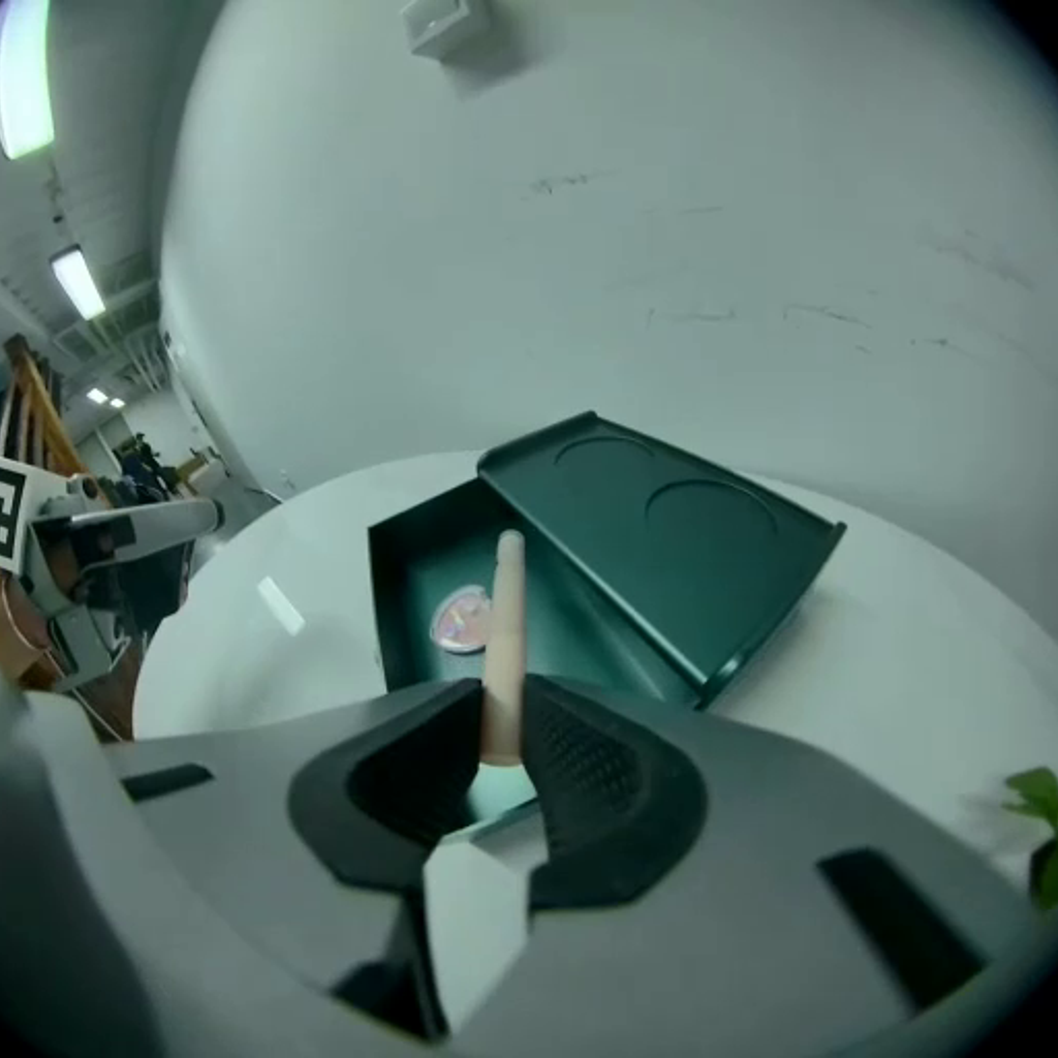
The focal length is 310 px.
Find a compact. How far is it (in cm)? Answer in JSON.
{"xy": [459, 618], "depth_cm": 22.6}
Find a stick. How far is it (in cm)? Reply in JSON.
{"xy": [505, 618], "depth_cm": 13.0}
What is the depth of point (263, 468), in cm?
186.2
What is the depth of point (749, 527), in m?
0.157
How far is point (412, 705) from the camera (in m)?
0.082
